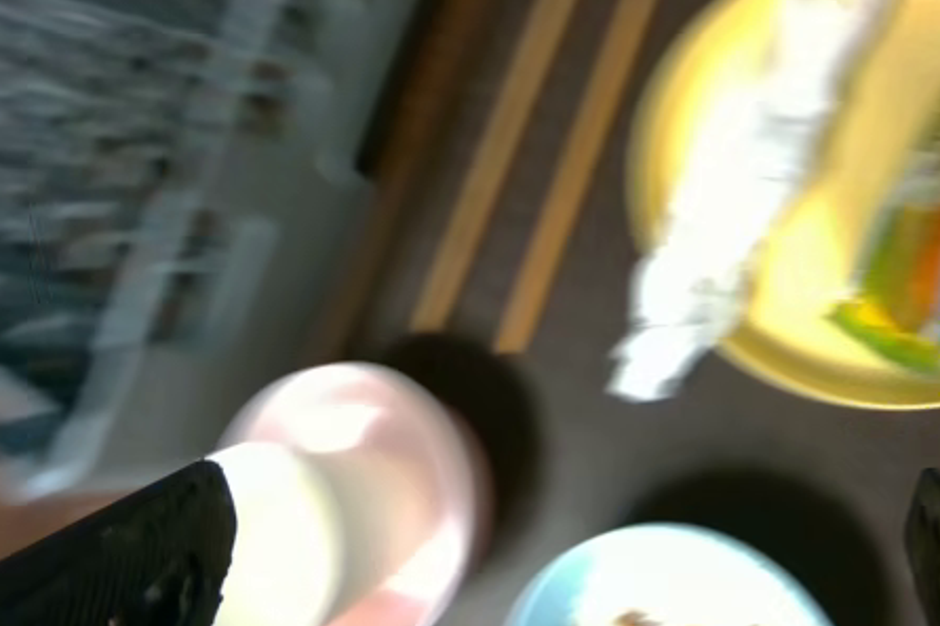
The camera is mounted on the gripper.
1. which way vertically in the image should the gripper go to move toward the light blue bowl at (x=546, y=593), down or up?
Down
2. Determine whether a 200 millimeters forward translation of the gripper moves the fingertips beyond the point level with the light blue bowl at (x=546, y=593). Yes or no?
Yes
